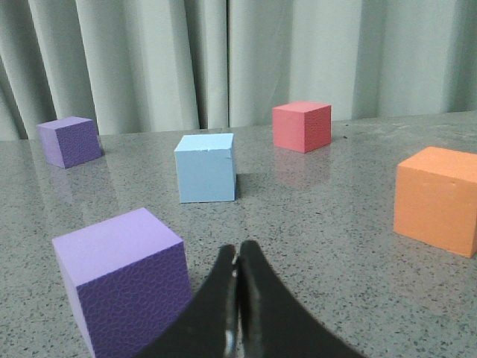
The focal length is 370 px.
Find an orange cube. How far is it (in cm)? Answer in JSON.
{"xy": [438, 200], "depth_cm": 28.0}
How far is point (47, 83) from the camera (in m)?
0.729
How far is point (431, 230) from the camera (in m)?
0.292
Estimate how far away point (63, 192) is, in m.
0.457
